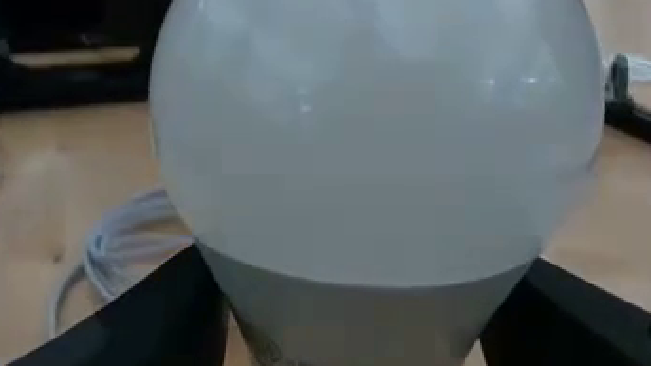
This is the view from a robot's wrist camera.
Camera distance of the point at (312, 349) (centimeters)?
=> Somewhere near 7.8 cm.
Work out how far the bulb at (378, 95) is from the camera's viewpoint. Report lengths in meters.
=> The camera is 0.065 m from the bulb at (378, 95).
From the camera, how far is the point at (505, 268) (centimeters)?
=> Close to 7.3 cm.
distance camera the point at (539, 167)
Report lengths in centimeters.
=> Roughly 6.9 cm from the viewpoint.
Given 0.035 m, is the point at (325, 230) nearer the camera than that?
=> no
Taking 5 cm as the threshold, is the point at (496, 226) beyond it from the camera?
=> yes
